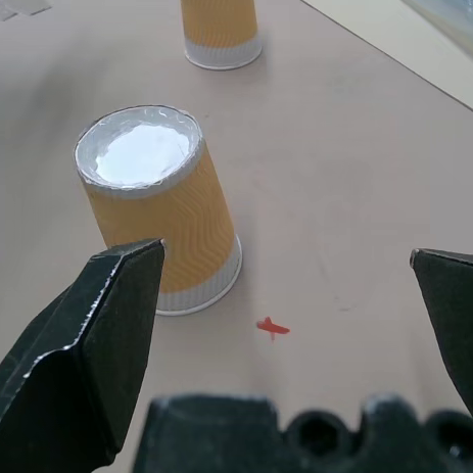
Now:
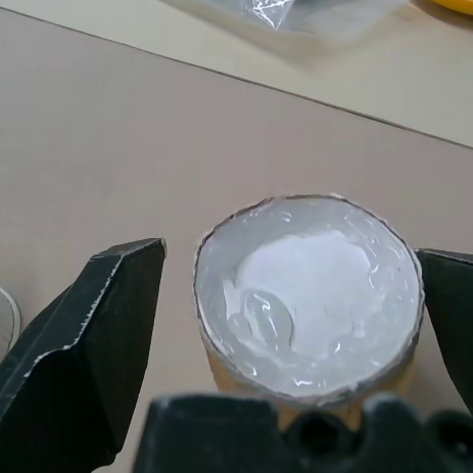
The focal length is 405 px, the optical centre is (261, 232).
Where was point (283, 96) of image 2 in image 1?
out of view
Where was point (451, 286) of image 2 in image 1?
on the gripper
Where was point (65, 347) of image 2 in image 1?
on the gripper
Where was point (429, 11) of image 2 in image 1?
out of view
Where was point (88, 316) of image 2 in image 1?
on the gripper
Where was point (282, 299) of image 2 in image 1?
out of view
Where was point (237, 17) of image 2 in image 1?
out of view
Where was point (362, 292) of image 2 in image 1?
out of view
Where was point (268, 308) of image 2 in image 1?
out of view
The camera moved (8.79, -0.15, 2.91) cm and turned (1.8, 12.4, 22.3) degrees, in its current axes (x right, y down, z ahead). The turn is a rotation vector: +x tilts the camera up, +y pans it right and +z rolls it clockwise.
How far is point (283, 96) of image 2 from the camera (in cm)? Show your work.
Match in image 1: out of view, so can't triangulate
Depth: about 27.1 cm
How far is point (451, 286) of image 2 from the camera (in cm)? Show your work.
Match in image 1: it moves with the camera, so can't triangulate
Depth: about 8.7 cm
